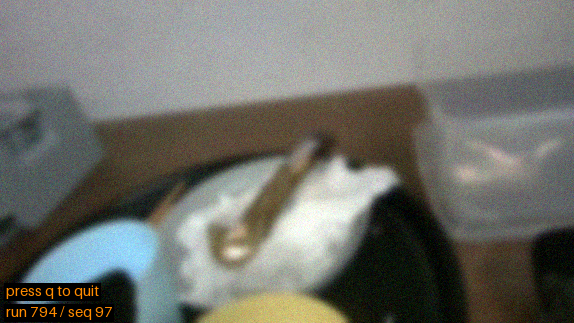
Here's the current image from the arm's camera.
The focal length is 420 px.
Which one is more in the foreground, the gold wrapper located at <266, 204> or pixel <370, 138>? The gold wrapper located at <266, 204>
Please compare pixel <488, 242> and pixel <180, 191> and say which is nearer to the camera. Pixel <488, 242>
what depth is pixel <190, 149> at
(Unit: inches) 22.0 inches
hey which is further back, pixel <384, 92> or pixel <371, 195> Pixel <384, 92>
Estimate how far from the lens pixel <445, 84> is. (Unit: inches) 17.1 inches
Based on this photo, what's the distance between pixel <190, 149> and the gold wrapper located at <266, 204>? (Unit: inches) 9.7 inches
